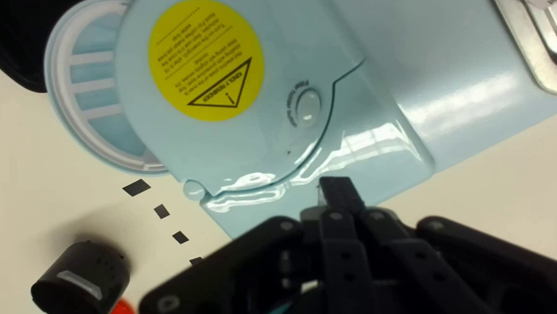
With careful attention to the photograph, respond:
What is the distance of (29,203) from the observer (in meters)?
0.533

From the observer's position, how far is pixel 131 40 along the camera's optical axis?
0.627ft

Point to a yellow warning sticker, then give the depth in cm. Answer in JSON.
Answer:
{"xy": [205, 59], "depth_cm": 19.0}

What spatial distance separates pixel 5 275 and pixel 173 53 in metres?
0.661

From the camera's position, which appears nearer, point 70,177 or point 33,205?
point 70,177

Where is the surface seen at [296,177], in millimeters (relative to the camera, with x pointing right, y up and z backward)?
(11, -12, -215)

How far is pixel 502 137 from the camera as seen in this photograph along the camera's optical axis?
0.192 metres

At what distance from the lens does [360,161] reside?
0.205 meters

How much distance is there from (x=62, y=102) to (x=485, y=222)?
18.27 inches

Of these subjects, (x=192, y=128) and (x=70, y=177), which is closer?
(x=192, y=128)

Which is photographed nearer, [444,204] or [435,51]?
[435,51]

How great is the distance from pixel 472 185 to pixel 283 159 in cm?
30.9

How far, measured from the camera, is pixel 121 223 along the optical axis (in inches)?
20.89

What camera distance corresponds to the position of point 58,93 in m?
0.232

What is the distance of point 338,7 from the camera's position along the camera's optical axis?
0.571 ft

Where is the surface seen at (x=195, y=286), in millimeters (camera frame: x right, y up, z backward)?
(-21, -34, -92)

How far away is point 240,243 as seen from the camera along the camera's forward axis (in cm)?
11.0

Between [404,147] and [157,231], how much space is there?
1.417ft
